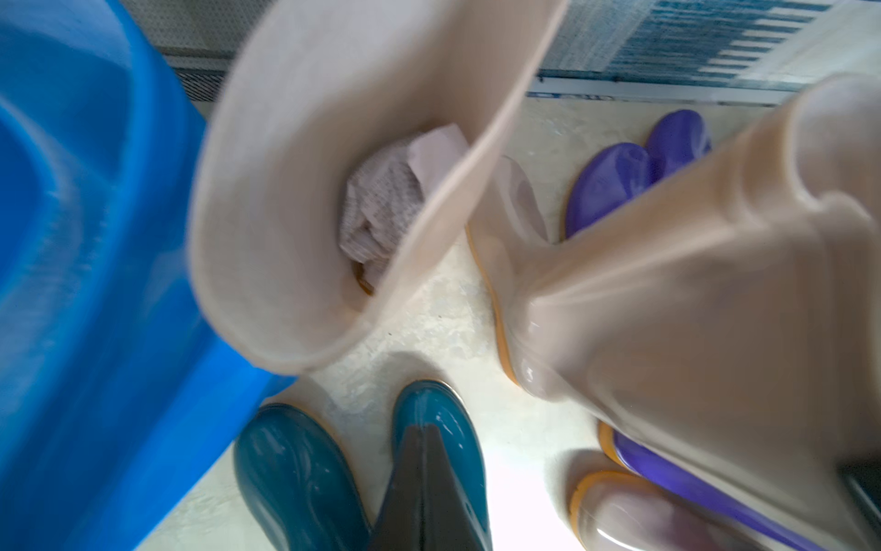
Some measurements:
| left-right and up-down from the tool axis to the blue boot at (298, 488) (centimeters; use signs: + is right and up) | -10.5, -17.8 |
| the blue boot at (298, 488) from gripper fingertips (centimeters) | 22.4 |
